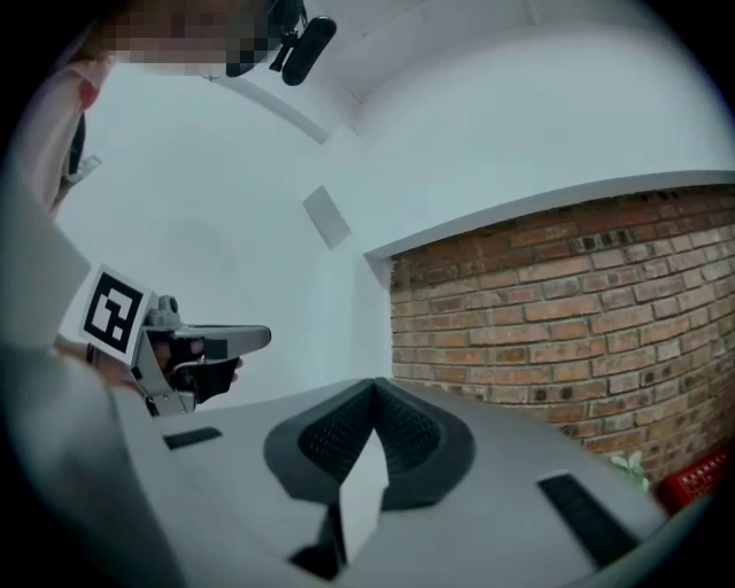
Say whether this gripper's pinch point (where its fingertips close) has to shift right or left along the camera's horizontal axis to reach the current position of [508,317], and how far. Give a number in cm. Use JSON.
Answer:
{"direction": "right", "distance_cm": 40.7}

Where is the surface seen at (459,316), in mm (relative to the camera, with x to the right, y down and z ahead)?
(287, 68, 529)

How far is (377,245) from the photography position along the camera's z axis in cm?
62.1

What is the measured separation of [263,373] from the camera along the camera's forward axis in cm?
45.3

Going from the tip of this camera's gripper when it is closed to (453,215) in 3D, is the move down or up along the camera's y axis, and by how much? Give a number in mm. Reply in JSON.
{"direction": "up", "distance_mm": 284}

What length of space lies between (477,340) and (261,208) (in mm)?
857

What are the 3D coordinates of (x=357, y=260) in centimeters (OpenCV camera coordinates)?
(-5.4, -13.4, 64.5)

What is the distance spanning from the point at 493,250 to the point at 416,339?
40.5cm

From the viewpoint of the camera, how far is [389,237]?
0.59 m

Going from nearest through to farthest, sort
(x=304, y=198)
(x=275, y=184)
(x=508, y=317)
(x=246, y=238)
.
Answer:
(x=508, y=317), (x=246, y=238), (x=275, y=184), (x=304, y=198)

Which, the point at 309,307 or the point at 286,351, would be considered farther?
the point at 309,307

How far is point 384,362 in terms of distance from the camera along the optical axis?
647mm

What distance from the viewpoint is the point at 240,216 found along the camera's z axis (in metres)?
0.47

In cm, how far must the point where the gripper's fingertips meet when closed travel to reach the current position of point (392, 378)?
60.9

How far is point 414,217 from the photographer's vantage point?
53.3 centimetres

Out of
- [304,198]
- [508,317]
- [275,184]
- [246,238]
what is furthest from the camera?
[304,198]

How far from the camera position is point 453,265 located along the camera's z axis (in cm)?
57.6

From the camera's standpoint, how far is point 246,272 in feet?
1.54

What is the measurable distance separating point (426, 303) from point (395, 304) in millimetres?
136

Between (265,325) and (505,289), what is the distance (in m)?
0.75

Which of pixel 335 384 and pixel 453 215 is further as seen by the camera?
pixel 335 384

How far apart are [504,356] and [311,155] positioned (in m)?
1.20

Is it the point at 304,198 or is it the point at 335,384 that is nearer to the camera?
the point at 335,384

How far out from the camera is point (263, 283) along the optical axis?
1.666 feet

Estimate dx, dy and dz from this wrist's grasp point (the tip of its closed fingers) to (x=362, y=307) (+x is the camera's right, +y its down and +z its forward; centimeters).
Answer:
(-2.8, -1.1, 51.2)

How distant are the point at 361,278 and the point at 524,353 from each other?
0.58 m

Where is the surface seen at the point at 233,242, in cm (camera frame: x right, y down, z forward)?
(-43.4, -16.5, 44.8)
